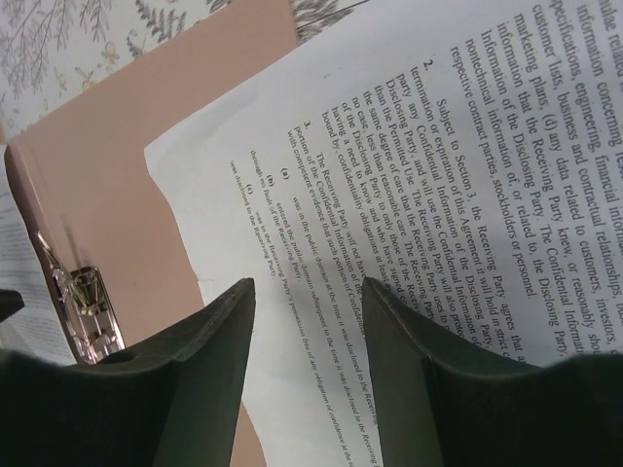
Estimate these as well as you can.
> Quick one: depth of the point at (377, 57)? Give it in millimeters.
125
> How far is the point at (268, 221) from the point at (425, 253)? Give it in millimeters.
70
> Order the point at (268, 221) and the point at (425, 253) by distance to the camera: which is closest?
point at (425, 253)
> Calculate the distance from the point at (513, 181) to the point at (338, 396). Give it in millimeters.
121
